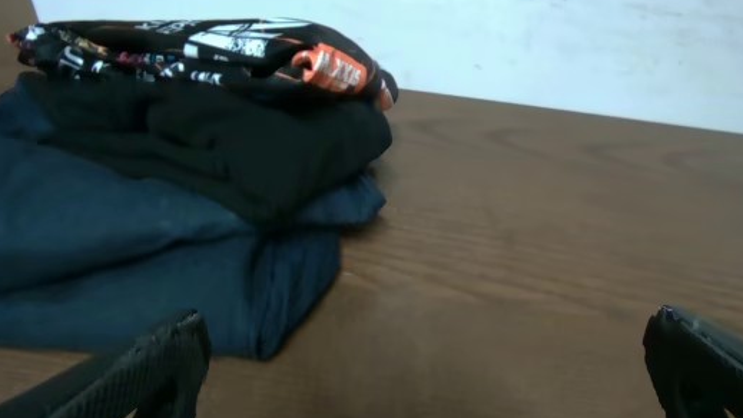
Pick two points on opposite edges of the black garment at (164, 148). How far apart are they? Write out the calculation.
Physical size ~ 20.1 cm
Opposite edges: (48, 136), (363, 170)
Size in pixels = sqrt((363 - 48)**2 + (170 - 136)**2) = 317 px
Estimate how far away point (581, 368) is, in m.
0.284
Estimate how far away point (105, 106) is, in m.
0.293
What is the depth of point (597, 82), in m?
0.599
